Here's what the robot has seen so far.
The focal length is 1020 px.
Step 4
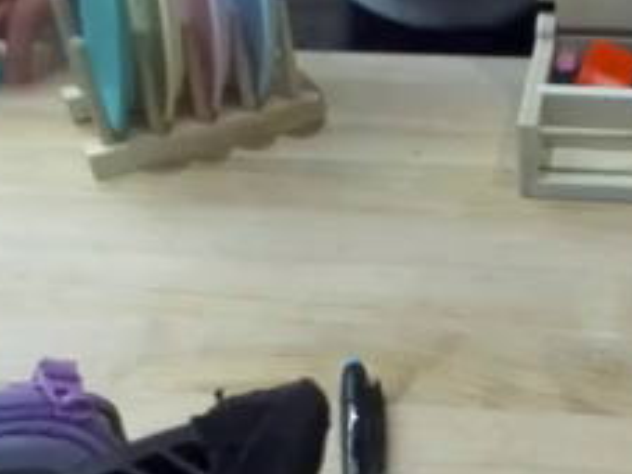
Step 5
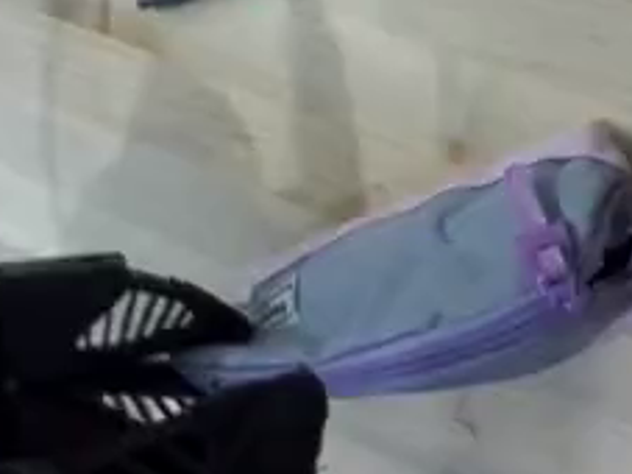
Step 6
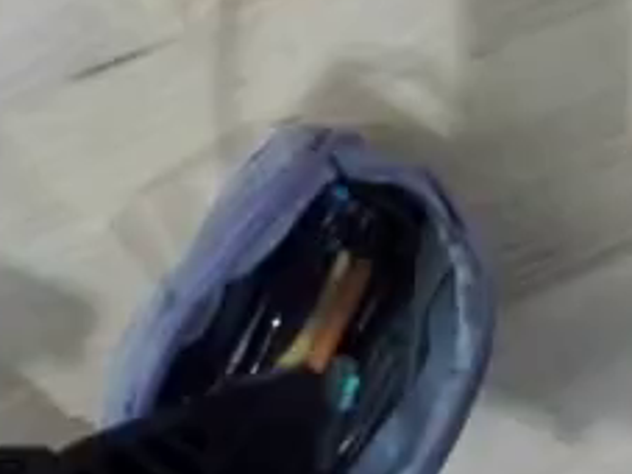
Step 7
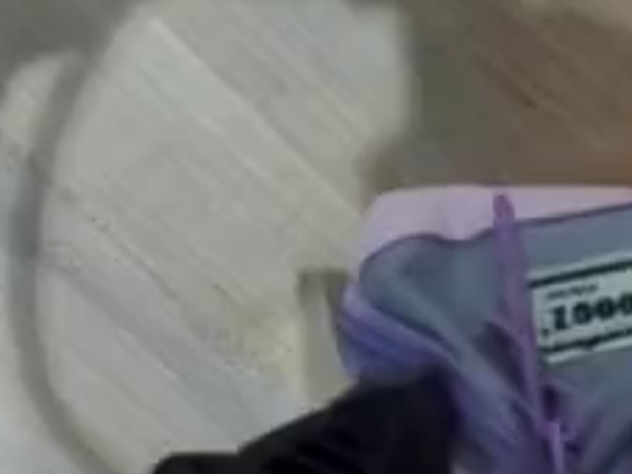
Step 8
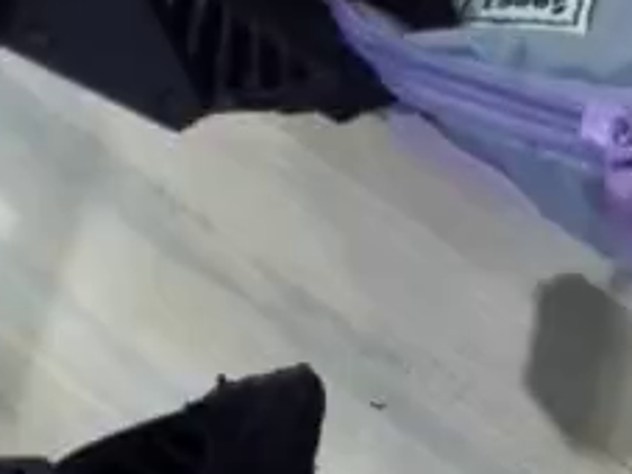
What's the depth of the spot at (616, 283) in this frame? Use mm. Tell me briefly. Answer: Maybe 318 mm.
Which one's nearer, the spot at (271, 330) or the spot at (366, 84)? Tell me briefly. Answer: The spot at (366, 84).
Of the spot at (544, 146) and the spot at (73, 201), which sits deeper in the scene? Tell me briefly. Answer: The spot at (73, 201).
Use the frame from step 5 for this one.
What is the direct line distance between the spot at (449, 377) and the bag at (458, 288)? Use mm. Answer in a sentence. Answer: I'd say 33 mm.
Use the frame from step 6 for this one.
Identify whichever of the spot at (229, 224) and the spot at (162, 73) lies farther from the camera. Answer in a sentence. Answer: The spot at (162, 73) is further.
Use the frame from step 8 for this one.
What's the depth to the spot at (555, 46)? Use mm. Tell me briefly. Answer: Estimated at 239 mm.
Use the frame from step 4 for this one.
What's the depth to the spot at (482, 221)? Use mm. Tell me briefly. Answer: Depth: 499 mm.
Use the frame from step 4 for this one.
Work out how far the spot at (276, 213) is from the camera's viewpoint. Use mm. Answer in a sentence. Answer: The spot at (276, 213) sits about 526 mm away.
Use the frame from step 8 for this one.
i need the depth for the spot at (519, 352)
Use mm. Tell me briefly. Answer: About 338 mm.
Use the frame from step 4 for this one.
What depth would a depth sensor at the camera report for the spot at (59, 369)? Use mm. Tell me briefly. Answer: Maybe 309 mm.
